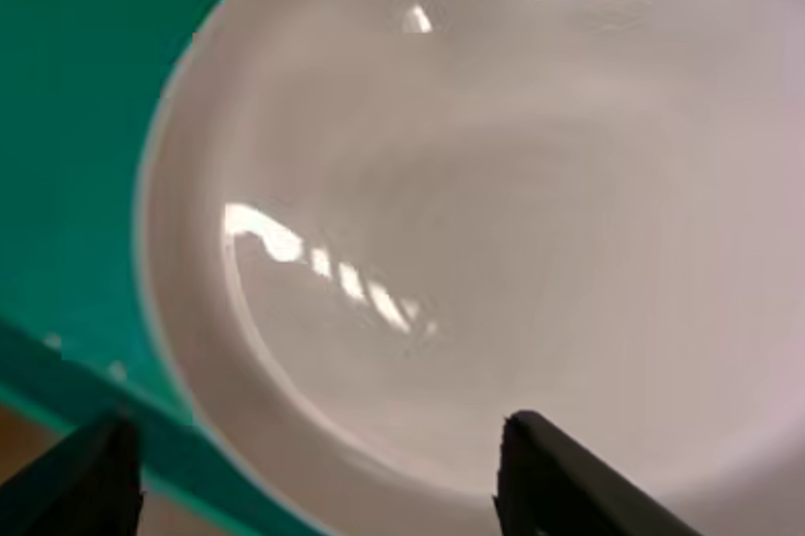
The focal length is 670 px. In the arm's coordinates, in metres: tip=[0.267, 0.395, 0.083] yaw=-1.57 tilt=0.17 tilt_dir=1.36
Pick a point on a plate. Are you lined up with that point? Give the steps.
Plate: pixel (549, 187)
Going straight down, the gripper lands at: (372, 218)
Gap right in the image ≈ 0.042 m
Gap up in the image ≈ 0.011 m
Image right, in the arm's axes = (cos(yaw), sin(yaw)) = (cos(-1.57), sin(-1.57)) = (0.001, -1.000)
Image up, in the arm's axes = (-sin(yaw), cos(yaw)) = (1.000, 0.001)
Move = gap right * image right + gap up * image up = 0.042 * (0.001, -1.000) + 0.011 * (1.000, 0.001) = (0.011, -0.042) m
Target = tip + move = (0.267, 0.395) + (0.011, -0.042) = (0.278, 0.353) m
Length of the move = sqrt(0.011^2 + (-0.042)^2) = 0.043 m
Lined up (within 0.02 m)? 0.043 >= 0.02, so no
